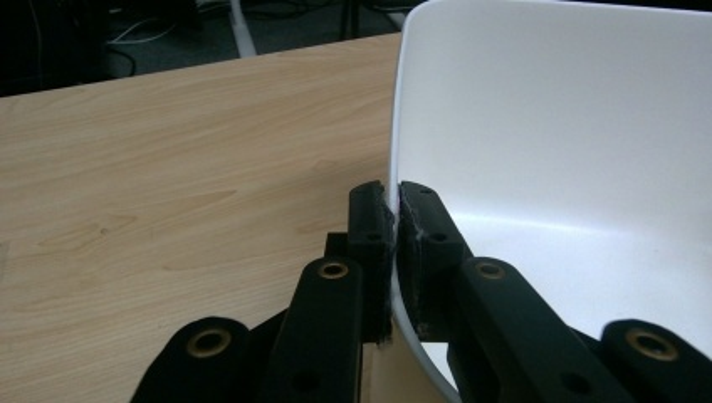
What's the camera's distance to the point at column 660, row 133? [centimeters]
22.0 centimetres
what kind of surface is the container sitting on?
a light wood-look tabletop
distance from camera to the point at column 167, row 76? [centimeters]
38.4 centimetres
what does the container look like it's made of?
it looks like smooth, hard plastic.
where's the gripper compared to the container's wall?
its two fingers are on either side of the container's wall, one inside and one outside.
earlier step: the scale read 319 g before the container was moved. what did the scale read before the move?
319 g
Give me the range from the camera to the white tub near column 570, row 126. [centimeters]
22.3 centimetres
